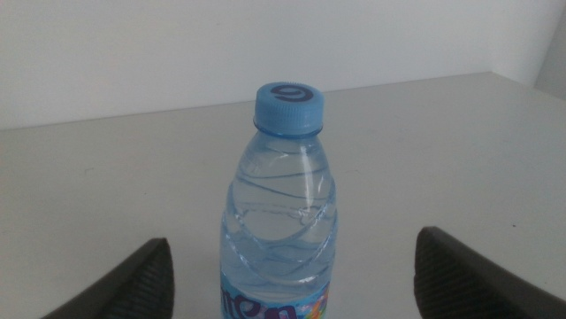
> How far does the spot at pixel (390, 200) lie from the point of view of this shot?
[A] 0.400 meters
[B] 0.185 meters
A
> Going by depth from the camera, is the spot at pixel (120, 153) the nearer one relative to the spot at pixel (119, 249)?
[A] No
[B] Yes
A
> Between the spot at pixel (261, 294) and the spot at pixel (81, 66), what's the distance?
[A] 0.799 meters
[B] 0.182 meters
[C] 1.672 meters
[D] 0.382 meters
D
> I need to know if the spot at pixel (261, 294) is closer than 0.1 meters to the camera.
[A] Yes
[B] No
B
